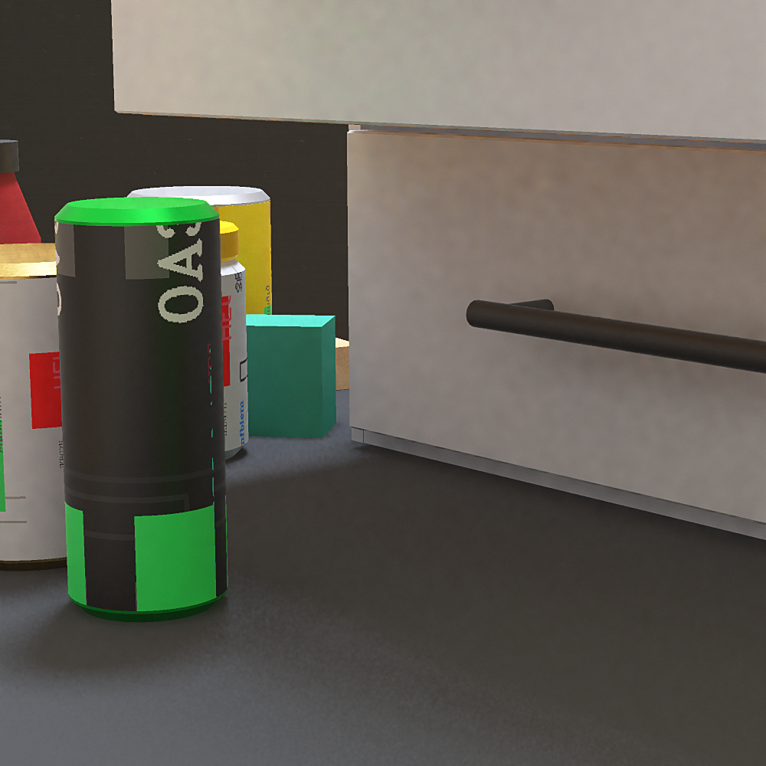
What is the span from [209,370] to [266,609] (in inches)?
3.26

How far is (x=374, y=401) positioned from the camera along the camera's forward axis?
0.857m

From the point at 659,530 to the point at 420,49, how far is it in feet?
0.707

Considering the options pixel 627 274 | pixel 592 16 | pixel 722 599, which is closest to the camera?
pixel 592 16

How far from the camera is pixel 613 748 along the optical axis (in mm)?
503

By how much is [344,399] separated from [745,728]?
49.7 cm

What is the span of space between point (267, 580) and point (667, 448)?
0.552 ft

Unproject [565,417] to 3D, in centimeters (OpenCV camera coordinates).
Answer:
(7.4, 1.4, 76.6)

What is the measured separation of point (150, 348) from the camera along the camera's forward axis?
0.596 metres

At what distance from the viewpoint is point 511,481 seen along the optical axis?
807mm

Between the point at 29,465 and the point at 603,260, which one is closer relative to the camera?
the point at 29,465

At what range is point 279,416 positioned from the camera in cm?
89.8

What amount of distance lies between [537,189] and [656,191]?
6.3 centimetres

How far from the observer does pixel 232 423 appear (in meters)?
0.843

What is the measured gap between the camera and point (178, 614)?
2.021ft

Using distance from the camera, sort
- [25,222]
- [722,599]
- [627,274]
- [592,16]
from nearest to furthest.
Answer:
[592,16] < [722,599] < [627,274] < [25,222]

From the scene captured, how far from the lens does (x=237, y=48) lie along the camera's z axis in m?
0.701

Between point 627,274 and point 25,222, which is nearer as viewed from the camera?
point 627,274

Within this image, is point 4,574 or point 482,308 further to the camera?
point 482,308

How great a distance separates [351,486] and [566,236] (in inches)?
5.55

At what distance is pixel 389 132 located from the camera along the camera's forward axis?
82.8cm

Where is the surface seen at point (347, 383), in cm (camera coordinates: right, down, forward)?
(-1.9, 0.0, 101.9)

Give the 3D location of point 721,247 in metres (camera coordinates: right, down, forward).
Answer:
(0.124, -0.050, 0.694)
